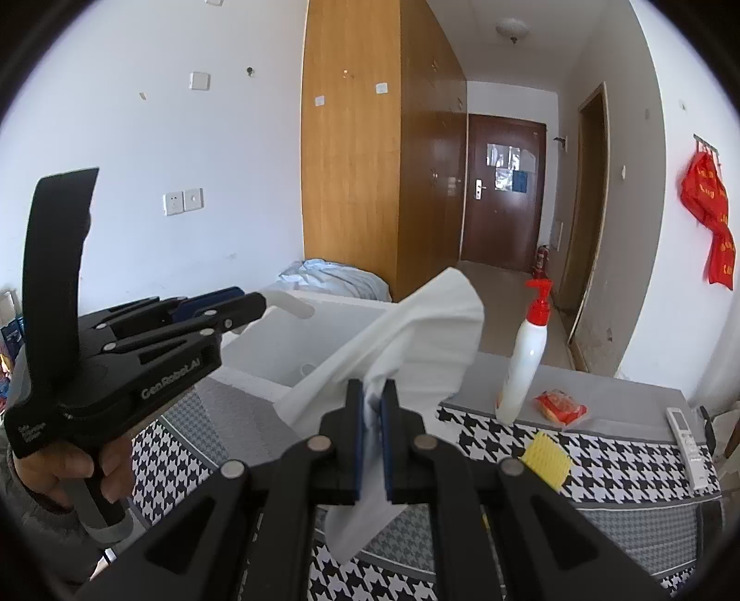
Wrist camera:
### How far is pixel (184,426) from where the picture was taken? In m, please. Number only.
0.324

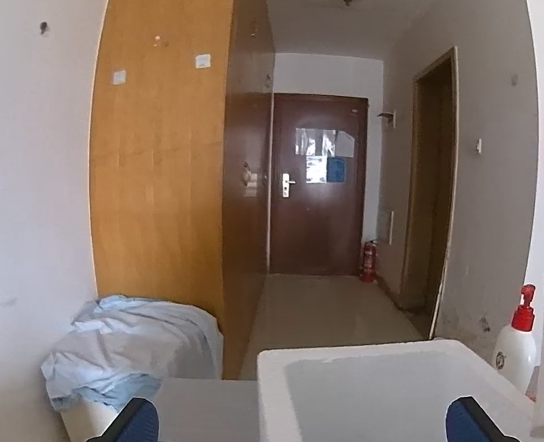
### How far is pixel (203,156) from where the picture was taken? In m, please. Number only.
1.322

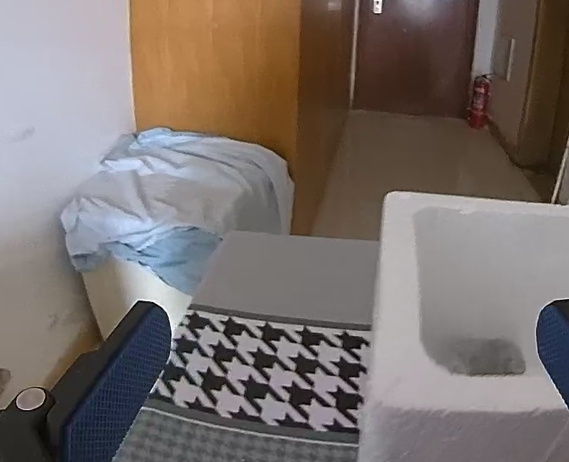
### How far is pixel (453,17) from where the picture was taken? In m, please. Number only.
3.214

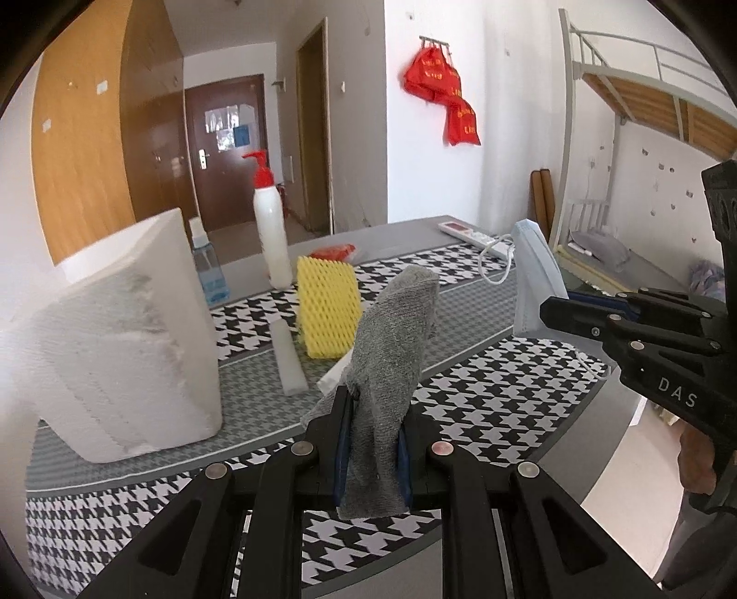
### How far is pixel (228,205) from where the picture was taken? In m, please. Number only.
3.173

